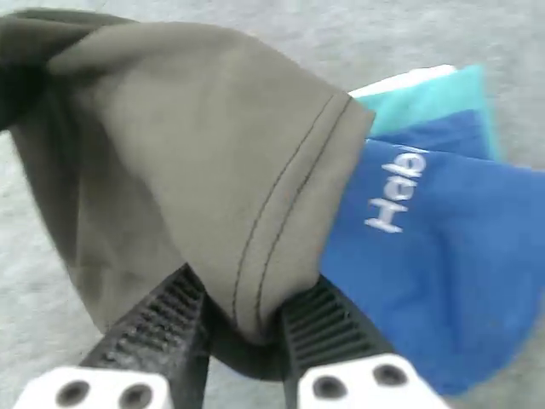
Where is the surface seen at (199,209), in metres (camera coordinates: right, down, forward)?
(-0.020, 0.002, 0.113)

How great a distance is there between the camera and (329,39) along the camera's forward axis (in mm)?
307

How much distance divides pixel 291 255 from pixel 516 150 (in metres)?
0.250

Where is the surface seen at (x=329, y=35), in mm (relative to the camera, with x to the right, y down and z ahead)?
(49, -131, 308)

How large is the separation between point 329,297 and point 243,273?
0.078 ft

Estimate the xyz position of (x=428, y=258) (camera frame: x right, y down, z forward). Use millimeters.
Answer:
(89, 32, 215)

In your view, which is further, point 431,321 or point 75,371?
point 431,321

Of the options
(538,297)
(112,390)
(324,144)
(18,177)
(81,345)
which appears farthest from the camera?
(18,177)

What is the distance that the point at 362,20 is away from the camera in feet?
1.015

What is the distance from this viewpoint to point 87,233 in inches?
7.13

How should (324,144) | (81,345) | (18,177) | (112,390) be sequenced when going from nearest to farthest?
(112,390) → (324,144) → (81,345) → (18,177)

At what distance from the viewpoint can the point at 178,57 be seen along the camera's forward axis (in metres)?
0.138

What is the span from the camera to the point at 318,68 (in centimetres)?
30.1

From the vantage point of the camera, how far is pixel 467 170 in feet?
0.705

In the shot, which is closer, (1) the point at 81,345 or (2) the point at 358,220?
(2) the point at 358,220

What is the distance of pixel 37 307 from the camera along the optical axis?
26.7 cm

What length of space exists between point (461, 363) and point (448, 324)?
2.2 cm

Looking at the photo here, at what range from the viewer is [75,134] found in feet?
0.571

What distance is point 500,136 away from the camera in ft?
0.925

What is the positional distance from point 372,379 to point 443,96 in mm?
211

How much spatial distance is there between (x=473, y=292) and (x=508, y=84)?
176 mm

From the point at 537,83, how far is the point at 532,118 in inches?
1.17

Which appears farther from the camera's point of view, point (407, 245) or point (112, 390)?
point (407, 245)
